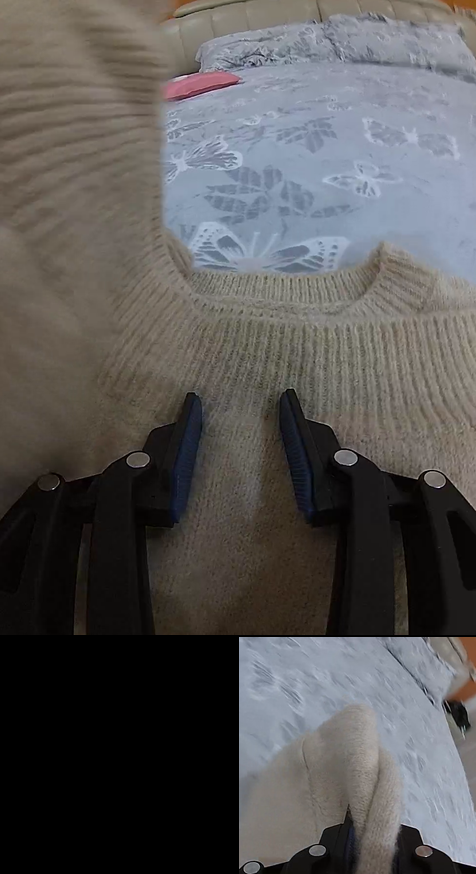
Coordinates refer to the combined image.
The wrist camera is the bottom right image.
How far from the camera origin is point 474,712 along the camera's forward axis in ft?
7.608

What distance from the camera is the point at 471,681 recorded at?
2.086m

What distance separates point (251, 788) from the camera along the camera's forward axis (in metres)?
0.274

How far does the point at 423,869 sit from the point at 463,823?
944mm

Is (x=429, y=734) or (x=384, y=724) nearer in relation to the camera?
(x=384, y=724)

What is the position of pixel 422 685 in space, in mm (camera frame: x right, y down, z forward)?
(451, -488, 1423)

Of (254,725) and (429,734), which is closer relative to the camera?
(254,725)

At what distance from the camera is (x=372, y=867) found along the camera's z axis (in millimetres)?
78

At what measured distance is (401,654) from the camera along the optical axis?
1.285 m

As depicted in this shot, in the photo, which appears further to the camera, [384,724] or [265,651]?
[384,724]

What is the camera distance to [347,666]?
701mm

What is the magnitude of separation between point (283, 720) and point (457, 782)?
0.974 metres

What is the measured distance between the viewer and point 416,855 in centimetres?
7.3

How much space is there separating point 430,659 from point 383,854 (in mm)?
1605

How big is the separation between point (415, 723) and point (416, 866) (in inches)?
37.42

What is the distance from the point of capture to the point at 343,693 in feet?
1.961

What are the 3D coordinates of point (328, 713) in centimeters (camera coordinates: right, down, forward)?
(-6.8, -9.6, 49.6)

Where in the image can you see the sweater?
(350, 770)
